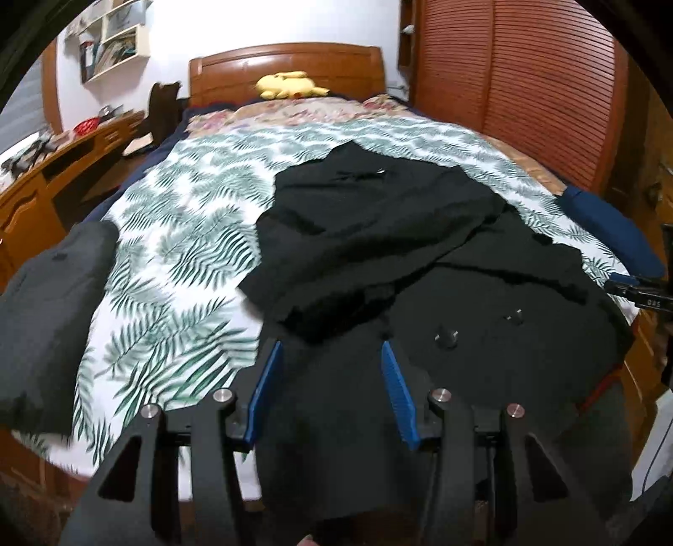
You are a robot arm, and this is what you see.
<question>Tell me how far into the scene the spot at pixel (385, 269) sits, measured from the camera.</question>
<answer>257 millimetres.</answer>
<question>Tell me how far into the scene the spot at pixel (143, 197) sits, measured from the camera.</question>
<answer>480 millimetres.</answer>
<question>Tell me how far into the scene the spot at pixel (263, 242) sits, measured from the camera.</question>
<answer>323 millimetres.</answer>
<question>Tell me how far into the scene the spot at pixel (154, 326) sits, measured from the camera.</question>
<answer>219 millimetres.</answer>
<question>Tell me how far into the scene the spot at pixel (499, 223) sits, measured from the camera.</question>
<answer>370 millimetres.</answer>
<question>Tell me how far into the scene the spot at pixel (466, 296) sits, measured from the camera.</question>
<answer>244 millimetres.</answer>
<question>If I'm looking through this camera, how far away is the spot at pixel (325, 371)?</question>
<answer>Approximately 179 millimetres.</answer>
<question>What's the length of the vector from the spot at pixel (385, 269) to the spot at pixel (499, 223)?</question>
<answer>approx 270 millimetres</answer>
